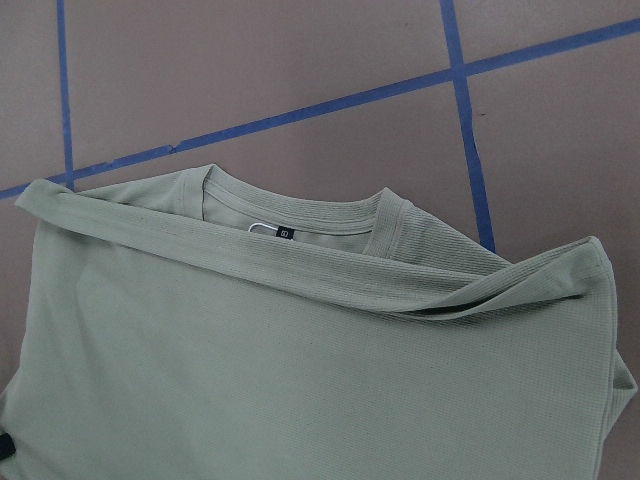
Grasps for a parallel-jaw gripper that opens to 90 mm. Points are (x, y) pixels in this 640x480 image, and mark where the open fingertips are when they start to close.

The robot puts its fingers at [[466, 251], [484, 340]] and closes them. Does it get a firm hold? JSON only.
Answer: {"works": true}

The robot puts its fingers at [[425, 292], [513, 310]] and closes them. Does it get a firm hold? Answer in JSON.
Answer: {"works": false, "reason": "slips"}

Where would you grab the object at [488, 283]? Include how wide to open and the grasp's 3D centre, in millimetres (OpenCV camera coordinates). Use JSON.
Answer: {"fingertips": [[478, 261], [502, 325]], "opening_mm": 48, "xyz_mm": [121, 39, 331]}

